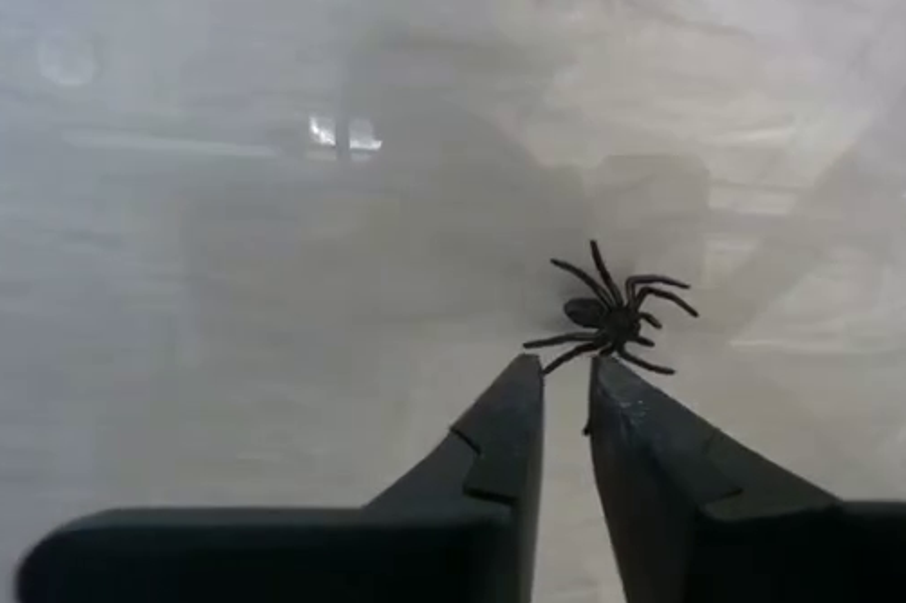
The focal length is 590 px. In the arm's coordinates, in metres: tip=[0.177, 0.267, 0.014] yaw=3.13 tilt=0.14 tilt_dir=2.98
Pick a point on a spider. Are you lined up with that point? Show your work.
Spider: at (607, 316)
Where the gripper would land: (560, 350)
Error right in the image: about 0.010 m
Error up in the image: about 0.006 m
Image right, in the arm's axes = (cos(yaw), sin(yaw)) = (cos(3.13), sin(3.13)) = (-1.000, 0.012)
Image up, in the arm's axes = (-sin(yaw), cos(yaw)) = (-0.012, -1.000)
Move = error right * image right + error up * image up = 0.010 * (-1.000, 0.012) + 0.006 * (-0.012, -1.000) = (-0.010, -0.006) m
New position = tip + move = (0.177, 0.267) + (-0.010, -0.006) = (0.167, 0.261) m
Length of the move = sqrt((-0.010)^2 + (-0.006)^2) = 0.012 m
Lined up (within 0.02 m)? 0.012 < 0.02, so yes
